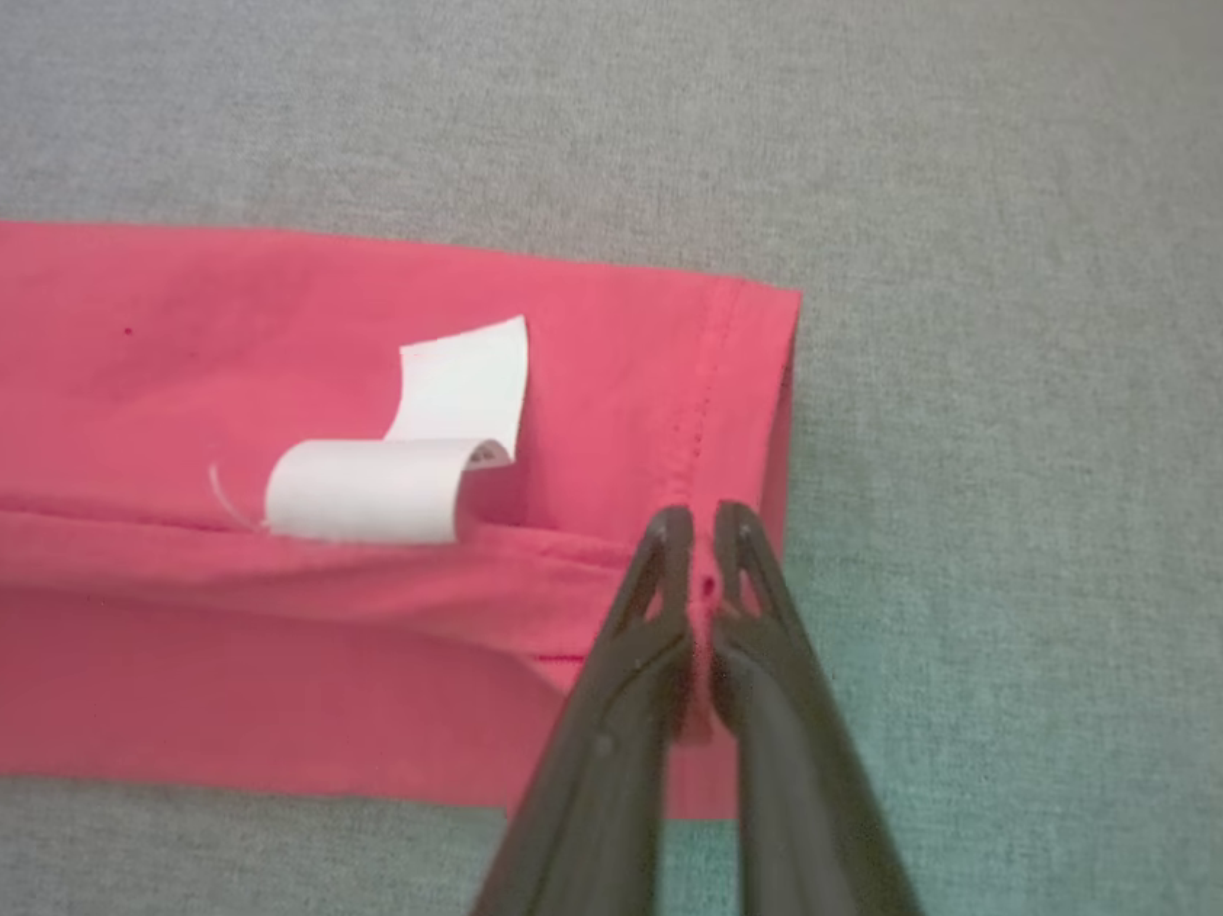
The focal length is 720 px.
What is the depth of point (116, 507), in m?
0.119
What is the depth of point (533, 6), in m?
0.222
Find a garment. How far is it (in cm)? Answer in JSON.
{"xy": [37, 617], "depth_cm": 13.5}
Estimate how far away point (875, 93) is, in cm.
21.3
